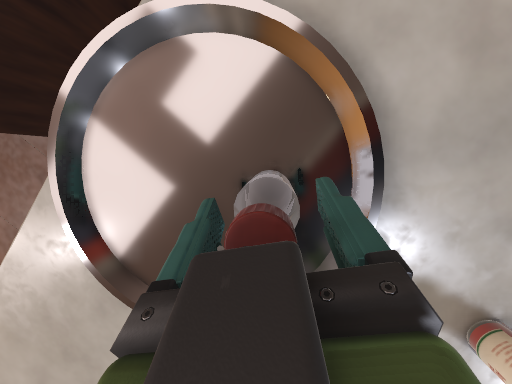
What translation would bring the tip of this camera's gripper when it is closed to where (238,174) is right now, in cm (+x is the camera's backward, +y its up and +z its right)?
(-7.0, 2.9, -2.9)

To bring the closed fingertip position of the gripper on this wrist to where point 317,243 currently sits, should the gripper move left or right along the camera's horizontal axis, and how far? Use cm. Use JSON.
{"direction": "right", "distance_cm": 6.3}

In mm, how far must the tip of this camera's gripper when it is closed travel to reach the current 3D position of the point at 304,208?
84

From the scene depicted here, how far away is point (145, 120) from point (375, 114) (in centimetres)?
25.0

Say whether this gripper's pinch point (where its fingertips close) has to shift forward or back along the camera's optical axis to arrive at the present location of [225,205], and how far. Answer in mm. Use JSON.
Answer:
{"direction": "forward", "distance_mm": 78}

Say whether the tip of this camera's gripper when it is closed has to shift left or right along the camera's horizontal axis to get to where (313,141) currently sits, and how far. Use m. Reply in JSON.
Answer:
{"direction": "right", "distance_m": 0.053}

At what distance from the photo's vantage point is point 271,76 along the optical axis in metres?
0.206

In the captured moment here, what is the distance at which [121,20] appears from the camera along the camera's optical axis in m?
0.194

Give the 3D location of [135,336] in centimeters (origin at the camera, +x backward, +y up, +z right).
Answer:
(-6.4, -4.6, -3.8)

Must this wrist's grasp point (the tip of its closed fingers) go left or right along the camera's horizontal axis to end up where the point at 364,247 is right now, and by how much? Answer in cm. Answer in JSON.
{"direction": "right", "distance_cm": 3.7}

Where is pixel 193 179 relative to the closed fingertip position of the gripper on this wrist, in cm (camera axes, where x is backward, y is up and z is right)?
(-7.6, 2.3, -8.2)

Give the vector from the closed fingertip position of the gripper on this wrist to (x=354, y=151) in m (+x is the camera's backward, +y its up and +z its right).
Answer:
(-0.050, 0.051, 0.094)

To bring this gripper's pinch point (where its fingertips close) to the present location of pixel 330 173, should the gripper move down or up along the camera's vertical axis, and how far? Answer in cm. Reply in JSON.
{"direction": "up", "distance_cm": 2.9}

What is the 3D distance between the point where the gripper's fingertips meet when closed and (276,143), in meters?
0.087

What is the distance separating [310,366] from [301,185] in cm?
20.0

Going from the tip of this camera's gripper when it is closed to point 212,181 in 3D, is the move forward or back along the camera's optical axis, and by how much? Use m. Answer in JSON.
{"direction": "forward", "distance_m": 0.075}

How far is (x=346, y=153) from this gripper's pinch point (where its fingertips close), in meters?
0.115

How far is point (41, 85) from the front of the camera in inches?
33.47

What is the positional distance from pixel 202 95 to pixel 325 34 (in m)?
0.138

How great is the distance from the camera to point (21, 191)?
1.349 m
